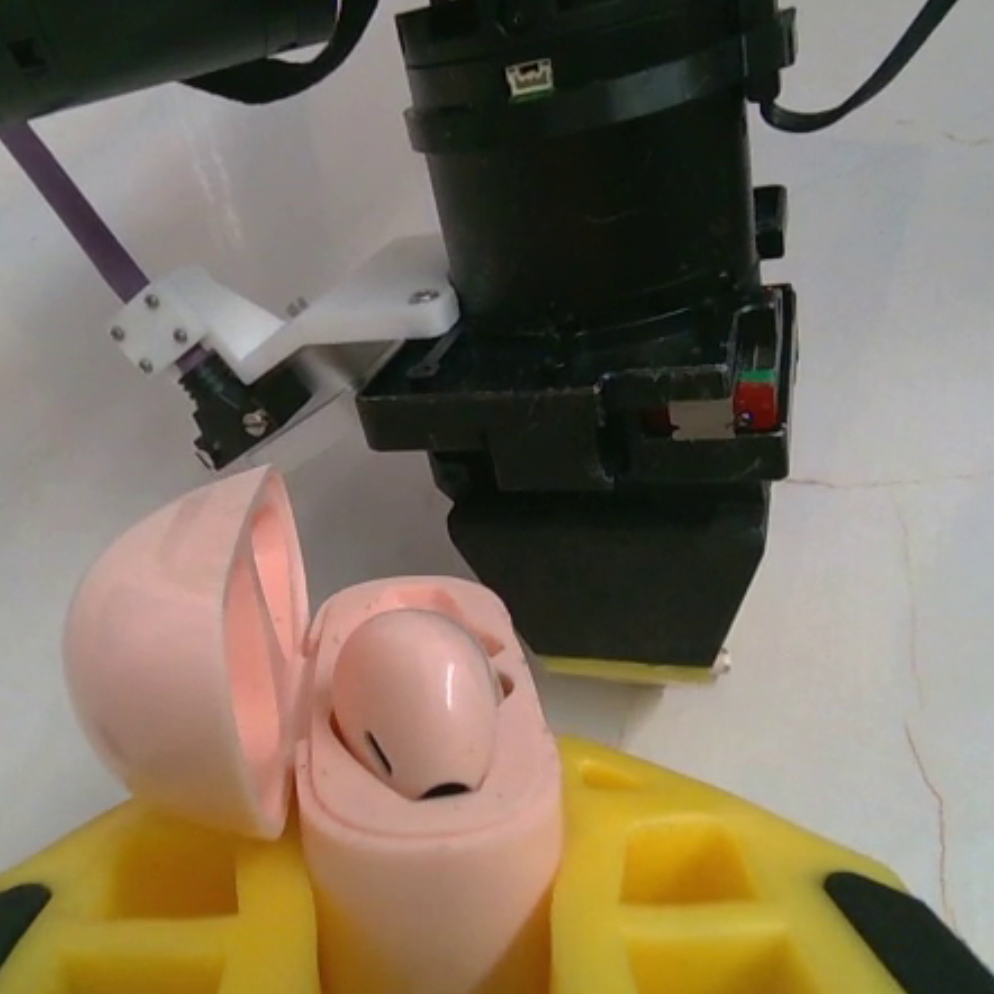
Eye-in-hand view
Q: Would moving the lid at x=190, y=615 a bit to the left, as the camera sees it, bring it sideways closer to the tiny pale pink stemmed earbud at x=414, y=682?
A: No
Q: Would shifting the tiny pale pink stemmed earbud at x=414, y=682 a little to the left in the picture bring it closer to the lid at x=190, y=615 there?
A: Yes
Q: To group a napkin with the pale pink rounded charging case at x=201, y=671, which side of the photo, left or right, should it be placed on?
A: Left
